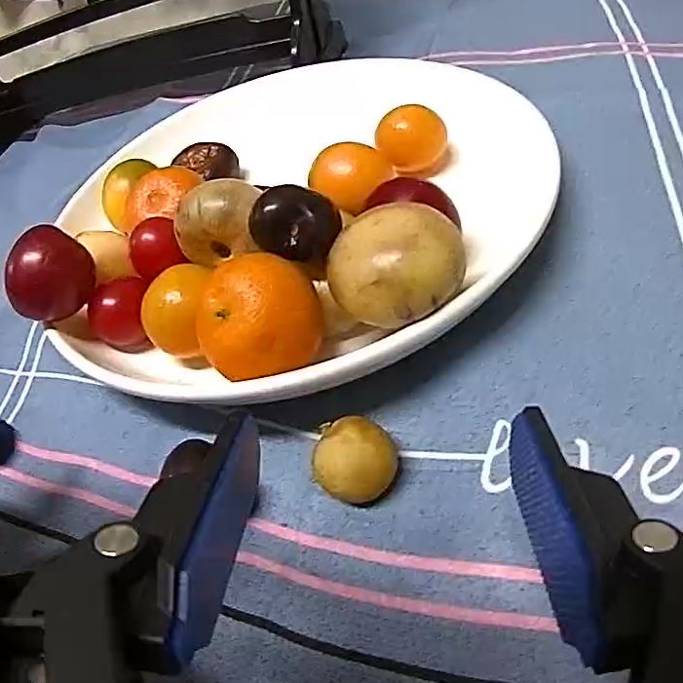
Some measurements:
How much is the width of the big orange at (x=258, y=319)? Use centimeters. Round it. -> 4 cm
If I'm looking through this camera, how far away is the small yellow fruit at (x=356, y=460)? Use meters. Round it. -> 0.17 m
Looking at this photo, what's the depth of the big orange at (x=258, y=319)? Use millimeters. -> 182 mm
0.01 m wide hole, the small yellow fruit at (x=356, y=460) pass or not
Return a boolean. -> false
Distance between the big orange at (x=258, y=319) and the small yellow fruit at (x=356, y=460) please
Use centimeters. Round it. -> 5 cm
